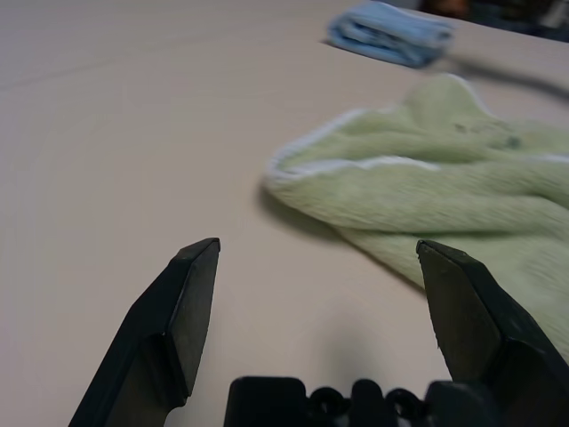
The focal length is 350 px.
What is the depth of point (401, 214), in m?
0.201
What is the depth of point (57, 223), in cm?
21.9
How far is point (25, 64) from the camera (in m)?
0.375
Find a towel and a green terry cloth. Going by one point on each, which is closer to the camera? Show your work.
Towel: pixel (376, 30), depth ≈ 46.6 cm
Green terry cloth: pixel (486, 177), depth ≈ 22.0 cm
Compare the depths: 22.0 < 46.6
Closer: green terry cloth
